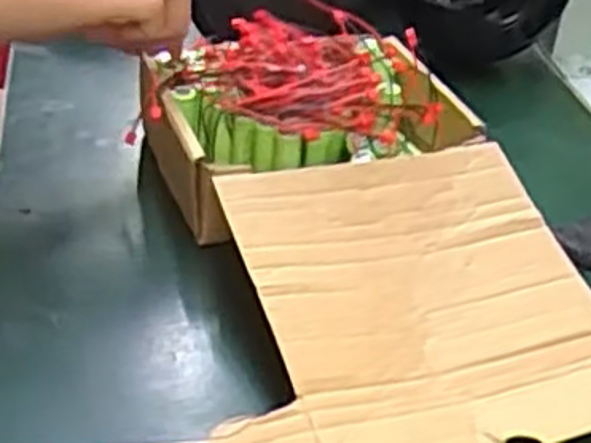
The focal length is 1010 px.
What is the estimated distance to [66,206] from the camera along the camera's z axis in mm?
552

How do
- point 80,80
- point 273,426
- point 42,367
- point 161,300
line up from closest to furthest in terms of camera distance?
1. point 273,426
2. point 42,367
3. point 161,300
4. point 80,80

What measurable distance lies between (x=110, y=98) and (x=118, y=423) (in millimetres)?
292

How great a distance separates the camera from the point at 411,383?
0.439 m

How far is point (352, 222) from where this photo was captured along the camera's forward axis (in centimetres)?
49.6

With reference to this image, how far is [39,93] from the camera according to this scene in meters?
0.654

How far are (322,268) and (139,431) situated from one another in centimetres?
11.5

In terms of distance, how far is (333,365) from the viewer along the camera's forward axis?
43.3 cm

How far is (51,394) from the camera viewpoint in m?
0.432

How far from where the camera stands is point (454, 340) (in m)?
0.461

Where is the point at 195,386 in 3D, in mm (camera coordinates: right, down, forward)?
(-45, 73, 446)

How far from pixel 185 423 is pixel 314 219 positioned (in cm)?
12.2

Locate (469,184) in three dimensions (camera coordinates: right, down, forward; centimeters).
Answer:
(9.0, -1.9, 52.4)

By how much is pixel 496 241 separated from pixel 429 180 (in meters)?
0.047

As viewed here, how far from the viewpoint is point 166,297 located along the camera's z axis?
498 mm

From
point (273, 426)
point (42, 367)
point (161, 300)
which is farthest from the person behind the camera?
point (161, 300)

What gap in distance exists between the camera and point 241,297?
1.666 ft

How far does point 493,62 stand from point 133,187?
30.2 centimetres

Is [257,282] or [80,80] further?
[80,80]

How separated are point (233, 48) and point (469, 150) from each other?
154mm

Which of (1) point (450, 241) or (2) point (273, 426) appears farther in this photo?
(1) point (450, 241)

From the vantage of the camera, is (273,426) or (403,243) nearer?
(273,426)

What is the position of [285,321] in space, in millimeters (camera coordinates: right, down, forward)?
(-4, 44, 442)
